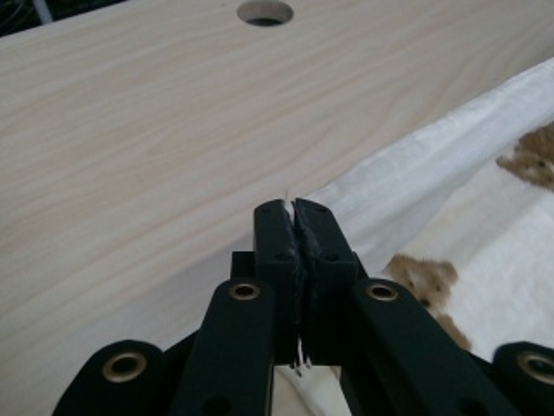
Which is at less depth: pixel 496,281 or pixel 270,21? pixel 496,281
depth check: pixel 250,364 beyond pixel 482,85? Reply YES or NO. NO
How much larger is the depth of pixel 452,293 than that of pixel 328,316? Write numbers in words. four inches
Could you estimate how far pixel 541,238 is from the camera? Write numbers in words. eight inches
